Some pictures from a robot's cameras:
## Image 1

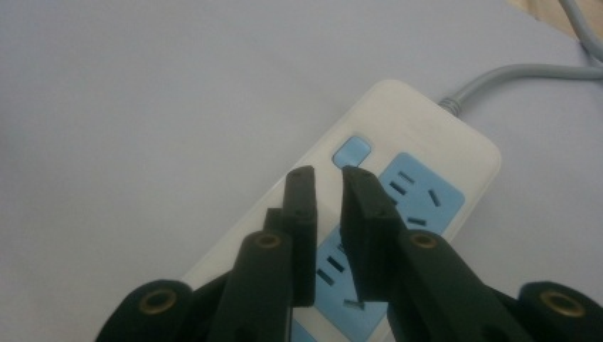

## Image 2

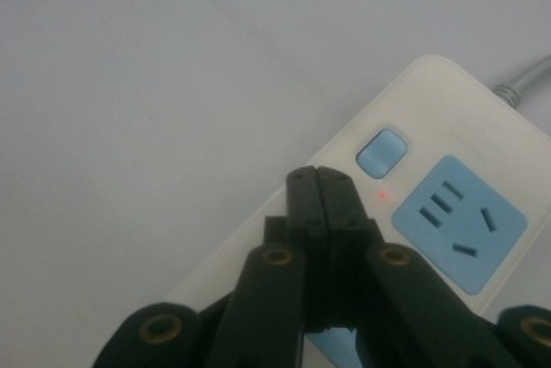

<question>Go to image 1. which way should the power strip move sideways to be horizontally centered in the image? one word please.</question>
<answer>left</answer>
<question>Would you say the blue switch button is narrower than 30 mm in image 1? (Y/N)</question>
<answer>Y</answer>
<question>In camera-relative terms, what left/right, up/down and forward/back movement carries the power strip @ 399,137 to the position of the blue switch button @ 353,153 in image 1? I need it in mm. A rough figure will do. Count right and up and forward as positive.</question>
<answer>-22, -8, -4</answer>
